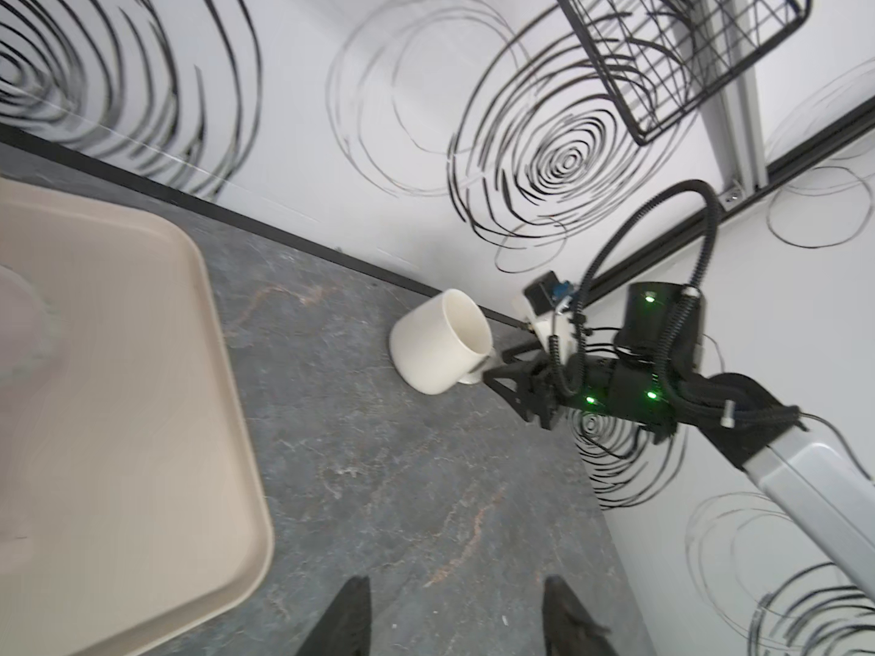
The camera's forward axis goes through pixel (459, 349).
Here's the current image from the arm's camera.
Give me the signed offset of the mug from the camera along each of the axes x right, y down, z forward, in mm.
=> (-19, -10, 425)
